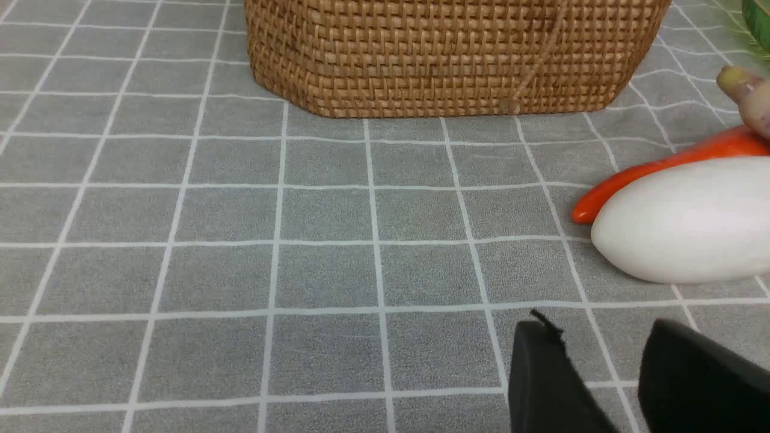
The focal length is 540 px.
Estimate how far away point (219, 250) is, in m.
0.255
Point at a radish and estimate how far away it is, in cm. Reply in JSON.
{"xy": [686, 219], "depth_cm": 23.6}
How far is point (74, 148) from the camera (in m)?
0.292
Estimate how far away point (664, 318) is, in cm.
25.3
